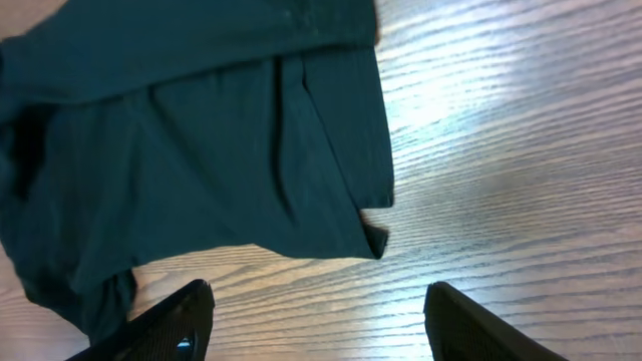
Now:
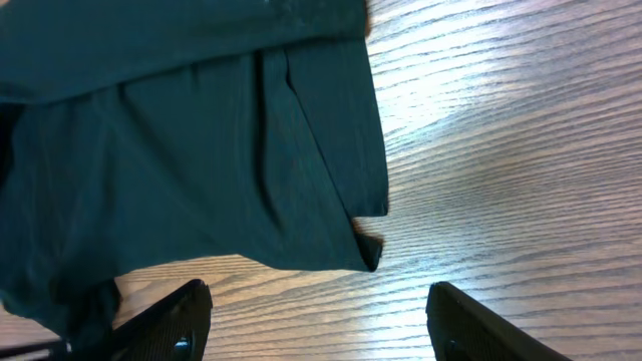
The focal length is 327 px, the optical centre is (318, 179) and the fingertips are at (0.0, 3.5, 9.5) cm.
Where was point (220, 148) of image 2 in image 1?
[240, 145]
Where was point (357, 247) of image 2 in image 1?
[364, 236]
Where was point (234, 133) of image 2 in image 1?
[253, 131]
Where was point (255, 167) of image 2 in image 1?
[272, 162]
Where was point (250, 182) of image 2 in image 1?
[267, 175]
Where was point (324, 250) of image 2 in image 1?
[334, 239]
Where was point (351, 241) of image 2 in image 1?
[359, 232]
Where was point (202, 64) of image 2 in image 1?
[226, 69]
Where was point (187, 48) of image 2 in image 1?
[213, 54]
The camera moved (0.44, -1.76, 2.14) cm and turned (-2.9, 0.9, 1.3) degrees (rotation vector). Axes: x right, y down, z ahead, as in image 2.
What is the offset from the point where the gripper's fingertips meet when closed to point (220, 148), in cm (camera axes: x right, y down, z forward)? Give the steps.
Match in image 1: (240, 145)
Lens distortion: small
Without the rotation = (240, 145) rotated by (2.9, -0.9, -1.3) degrees = (233, 130)
Shift in y = 130 − 148 = -18 px
Pixels from centre = 130 − 179 = -49 px
Depth = (focal length × move down − pixels from centre × move ahead) / shift = (327 × (-1.76) − (-49) × 2.14) / (-18) = (-575.52 − (-104.86)) / (-18) = -470.66 / (-18) = 26.1 cm
Right of the camera = (x − centre x) × depth / focal length = (220 − 318) × 26.1 / 327 = -7.8 cm
Down from the camera = (y − centre y) × depth / focal length = (148 − 179) × 26.1 / 327 = -2.5 cm
From the fingertips = (right, down, depth) − fingertips = (-7.8, -2.5, 26.1) − (0.0, 3.5, 9.5) = (-7.8, -6.0, 16.6) cm
Between the fingers? no
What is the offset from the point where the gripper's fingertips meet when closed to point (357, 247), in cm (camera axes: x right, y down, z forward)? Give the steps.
Match in image 1: (364, 236)
Lens distortion: small
Without the rotation = (364, 236) rotated by (2.9, -0.9, -1.3) degrees = (360, 218)
Shift in y = 218 − 247 = -29 px
Pixels from centre = 218 − 179 = 39 px
Depth = (focal length × move down − pixels from centre × move ahead) / shift = (327 × (-1.76) − 39 × 2.14) / (-29) = (-575.52 − 83.46) / (-29) = -658.98 / (-29) = 22.7 cm
Right of the camera = (x − centre x) × depth / focal length = (357 − 318) × 22.7 / 327 = 2.7 cm
Down from the camera = (y − centre y) × depth / focal length = (247 − 179) × 22.7 / 327 = 4.7 cm
From the fingertips = (right, down, depth) − fingertips = (2.7, 4.7, 22.7) − (0.0, 3.5, 9.5) = (2.7, 1.2, 13.2) cm
Between the fingers? no
